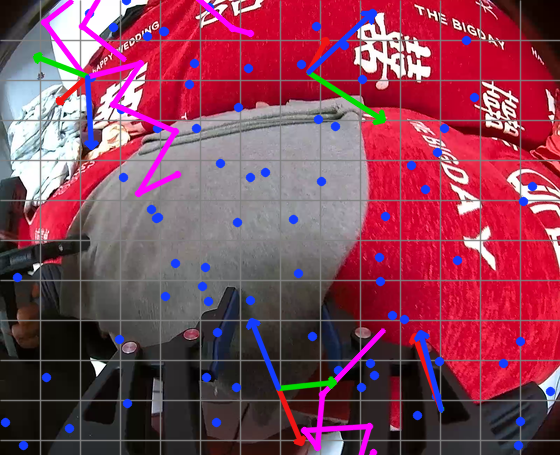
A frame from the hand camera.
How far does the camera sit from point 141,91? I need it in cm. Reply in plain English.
Point 141,91 sits 49.8 cm from the camera.
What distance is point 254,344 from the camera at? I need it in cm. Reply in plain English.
In this image, the depth of point 254,344 is roughly 10.9 cm.
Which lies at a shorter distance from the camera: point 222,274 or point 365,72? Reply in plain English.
Comparing point 222,274 with point 365,72, the nearer to the camera is point 222,274.
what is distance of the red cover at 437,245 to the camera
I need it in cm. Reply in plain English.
The distance between the lens and the red cover at 437,245 is 11.3 cm.
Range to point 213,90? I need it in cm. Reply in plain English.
Point 213,90 lies at roughly 45.7 cm from the camera.
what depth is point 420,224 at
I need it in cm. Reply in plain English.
Along the camera's viewing axis, point 420,224 is 12.4 cm out.
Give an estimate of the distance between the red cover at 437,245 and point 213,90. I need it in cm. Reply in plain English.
The segment joining the red cover at 437,245 and point 213,90 has a length of 59.3 cm.
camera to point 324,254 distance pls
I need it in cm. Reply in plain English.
Seen from the camera, point 324,254 lies at a depth of 11.9 cm.
